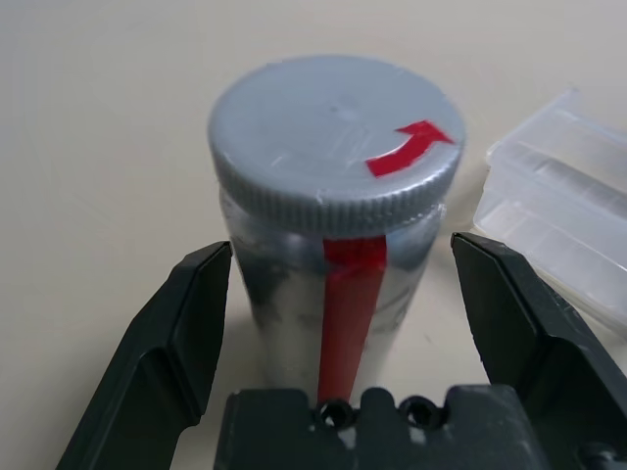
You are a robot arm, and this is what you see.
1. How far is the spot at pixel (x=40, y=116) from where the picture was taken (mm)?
about 254 mm
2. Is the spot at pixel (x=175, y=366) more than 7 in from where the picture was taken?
no
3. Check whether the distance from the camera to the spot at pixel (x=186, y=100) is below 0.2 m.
no
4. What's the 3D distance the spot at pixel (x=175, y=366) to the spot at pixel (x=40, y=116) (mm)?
about 258 mm
